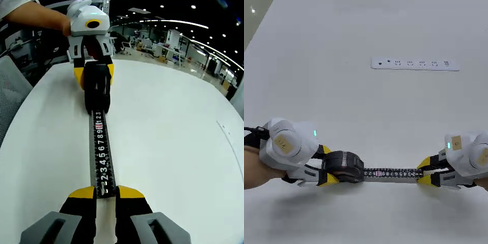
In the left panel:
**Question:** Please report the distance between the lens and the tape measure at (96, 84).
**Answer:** About 18.4 cm.

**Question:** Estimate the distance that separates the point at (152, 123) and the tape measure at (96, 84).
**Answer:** It comes to 12.3 cm.

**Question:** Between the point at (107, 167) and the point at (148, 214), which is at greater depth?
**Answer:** It's the point at (107, 167).

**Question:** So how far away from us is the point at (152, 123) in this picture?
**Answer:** The camera is 20.7 cm from the point at (152, 123).

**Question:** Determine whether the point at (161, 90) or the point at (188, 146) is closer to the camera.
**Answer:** It's the point at (188, 146).

